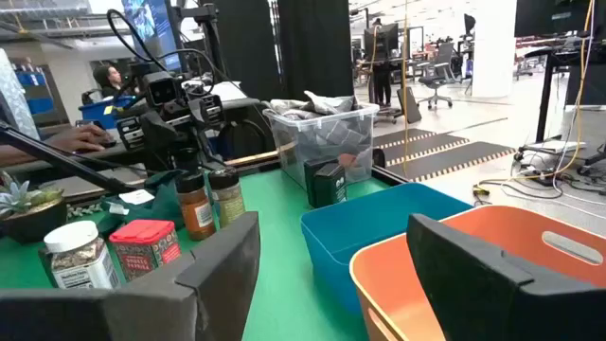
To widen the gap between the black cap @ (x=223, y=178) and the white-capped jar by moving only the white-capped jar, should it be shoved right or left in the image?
Left.
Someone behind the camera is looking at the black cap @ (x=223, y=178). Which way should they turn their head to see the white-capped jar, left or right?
Left.
